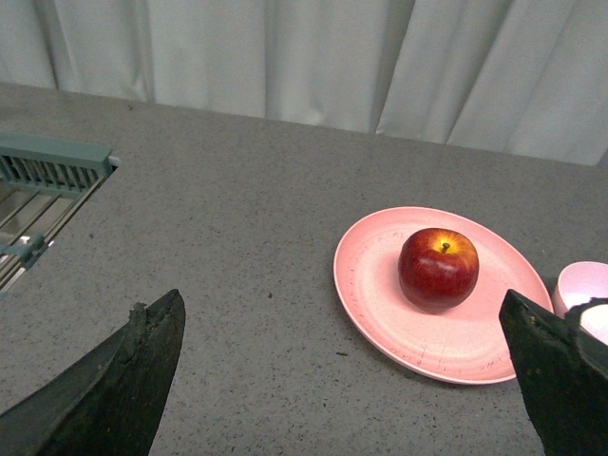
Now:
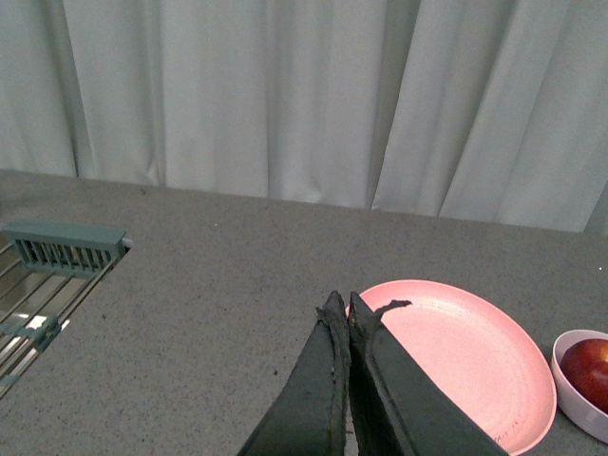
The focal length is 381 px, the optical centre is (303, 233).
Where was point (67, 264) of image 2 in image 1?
[52, 183]
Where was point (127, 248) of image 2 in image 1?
[115, 166]
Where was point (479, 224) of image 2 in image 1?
[488, 154]
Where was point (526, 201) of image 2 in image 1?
[541, 130]
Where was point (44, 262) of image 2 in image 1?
[27, 180]
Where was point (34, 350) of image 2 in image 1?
[23, 268]
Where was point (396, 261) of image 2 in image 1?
[399, 188]
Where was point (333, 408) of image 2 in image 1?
on the gripper
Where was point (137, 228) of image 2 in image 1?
[124, 146]
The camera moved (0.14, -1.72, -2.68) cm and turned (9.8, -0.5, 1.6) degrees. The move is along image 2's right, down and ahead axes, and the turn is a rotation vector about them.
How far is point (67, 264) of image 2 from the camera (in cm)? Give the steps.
Same point in image 1: (52, 183)
Lens distortion: small
Without the rotation = (52, 183) rotated by (-9.8, 0.5, -1.6) degrees = (58, 255)
Parallax in x = 58 - 67 = -9 px, too small to triangulate
Estimated depth: about 64.8 cm
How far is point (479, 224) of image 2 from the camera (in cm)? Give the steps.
Same point in image 1: (488, 154)
Lens distortion: small
Without the rotation = (488, 154) rotated by (-9.8, 0.5, -1.6) degrees = (487, 215)
Parallax in y = 215 - 224 = -9 px, too small to triangulate
Estimated depth: about 70.4 cm
